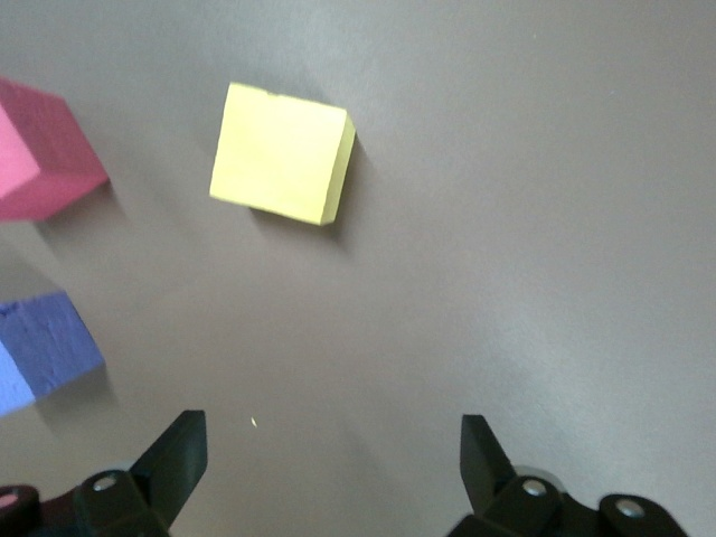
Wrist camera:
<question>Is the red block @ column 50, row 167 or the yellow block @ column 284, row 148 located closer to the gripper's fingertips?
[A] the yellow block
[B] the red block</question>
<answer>A</answer>
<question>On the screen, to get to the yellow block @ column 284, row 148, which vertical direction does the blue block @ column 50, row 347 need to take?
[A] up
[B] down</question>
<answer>A</answer>
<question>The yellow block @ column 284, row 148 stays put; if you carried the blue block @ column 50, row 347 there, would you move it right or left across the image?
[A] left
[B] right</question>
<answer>B</answer>
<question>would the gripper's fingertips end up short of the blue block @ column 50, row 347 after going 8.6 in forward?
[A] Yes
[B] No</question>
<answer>B</answer>
